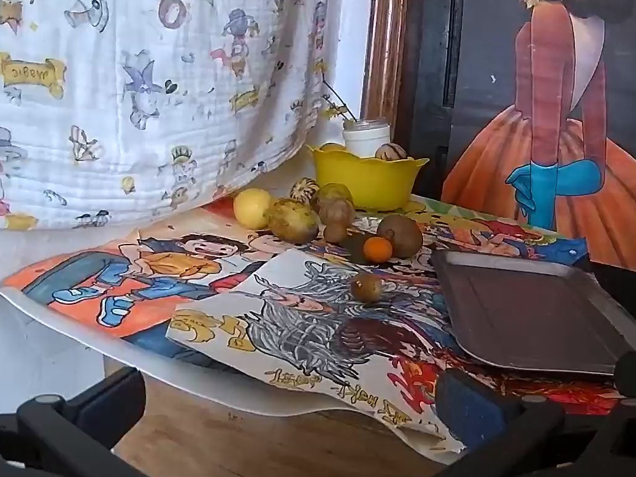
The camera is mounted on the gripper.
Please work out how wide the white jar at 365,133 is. 7.8 cm
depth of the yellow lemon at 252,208 55.8 cm
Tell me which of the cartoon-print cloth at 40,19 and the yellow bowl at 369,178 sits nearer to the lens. The cartoon-print cloth
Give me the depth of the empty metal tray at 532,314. 38.6 cm
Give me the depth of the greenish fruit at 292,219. 51.5 cm
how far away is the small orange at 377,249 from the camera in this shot 49.3 cm
